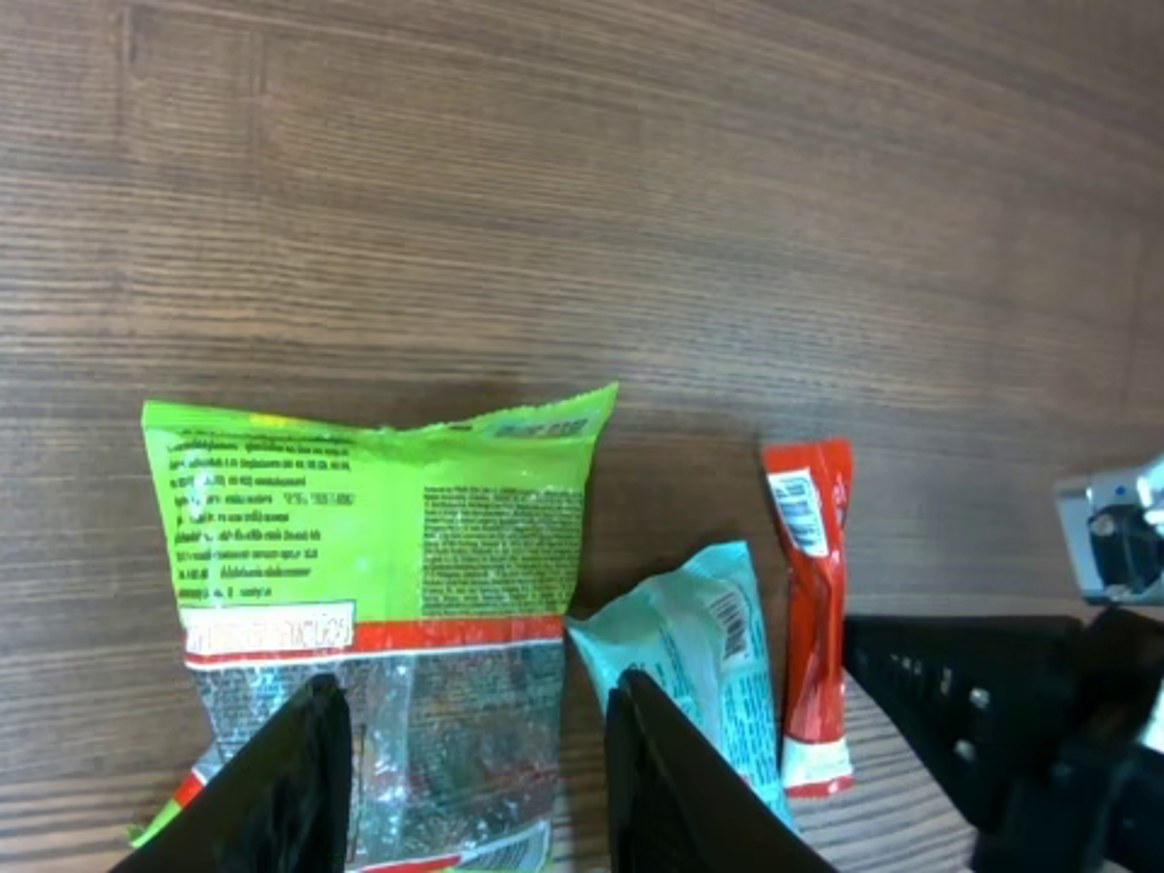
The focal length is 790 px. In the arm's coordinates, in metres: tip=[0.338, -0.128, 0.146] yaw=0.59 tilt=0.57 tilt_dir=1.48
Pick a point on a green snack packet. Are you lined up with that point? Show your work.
Green snack packet: pixel (372, 544)
Going straight down, the gripper lands at: (302, 552)
Error right in the image ≈ 0.020 m
Error up in the image ≈ 0.001 m
Image right, in the arm's axes = (cos(yaw), sin(yaw)) = (cos(0.59), sin(0.59)) = (0.831, 0.556)
Image up, in the arm's axes = (-sin(yaw), cos(yaw)) = (-0.556, 0.831)
Move = error right * image right + error up * image up = 0.020 * (0.831, 0.556) + 0.001 * (-0.556, 0.831) = (0.016, 0.012) m
New position = tip + move = (0.338, -0.128) + (0.016, 0.012) = (0.354, -0.116) m
Length of the move = sqrt(0.016^2 + 0.012^2) = 0.02000 m
Lined up (within 0.02 m)? 0.02000 >= 0.02, so no
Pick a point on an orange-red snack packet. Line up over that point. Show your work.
Orange-red snack packet: pixel (808, 469)
Going straight down, the gripper lands at: (302, 552)
Error right in the image ≈ 0.190 m
Error up in the image ≈ 0.020 m
Image right, in the arm's axes = (cos(yaw), sin(yaw)) = (cos(0.59), sin(0.59)) = (0.831, 0.556)
Image up, in the arm's axes = (-sin(yaw), cos(yaw)) = (-0.556, 0.831)
Move = error right * image right + error up * image up = 0.190 * (0.831, 0.556) + 0.020 * (-0.556, 0.831) = (0.147, 0.122) m
New position = tip + move = (0.338, -0.128) + (0.147, 0.122) = (0.485, -0.006) m
Length of the move = sqrt(0.147^2 + 0.122^2) = 0.191 m
Lined up already (within 0.02 m)? 0.191 >= 0.02, so no
